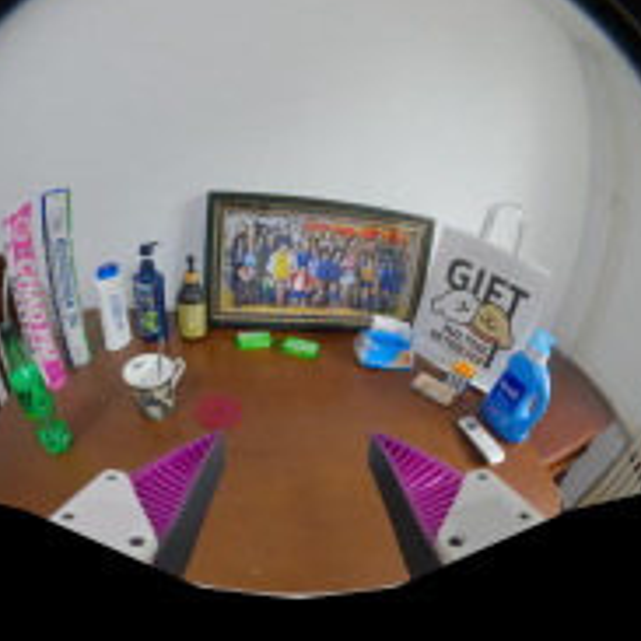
Which is nearer in depth, the blue plastic bottle at (523, 390) or the point at (117, 345)?
the blue plastic bottle at (523, 390)
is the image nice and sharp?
not really, it's a bit soft and blurry, so small text is hard to read.
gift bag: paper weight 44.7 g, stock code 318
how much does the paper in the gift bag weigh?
44.7 g
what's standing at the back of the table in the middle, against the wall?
a framed group photo
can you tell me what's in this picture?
a two-fingered gripper reaches over a brown table holding bottles, a patterned mug, a framed group photo, a gift bag and other small items against a plain wall.
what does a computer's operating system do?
it manages the hardware and lets other programs run on the machine.
